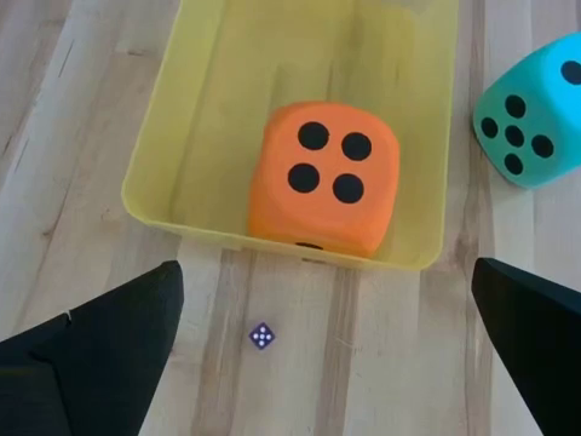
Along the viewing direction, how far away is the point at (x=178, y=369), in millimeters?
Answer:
The camera is 264 mm from the point at (x=178, y=369).
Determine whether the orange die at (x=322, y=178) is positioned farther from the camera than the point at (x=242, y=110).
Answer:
No.
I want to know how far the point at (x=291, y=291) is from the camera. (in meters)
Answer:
Its depth is about 0.282 m.
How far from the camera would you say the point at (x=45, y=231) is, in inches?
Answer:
11.1 in.
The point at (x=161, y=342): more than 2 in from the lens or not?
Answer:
Yes.
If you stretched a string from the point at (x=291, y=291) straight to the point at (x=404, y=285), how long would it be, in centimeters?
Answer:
About 8.4 cm.
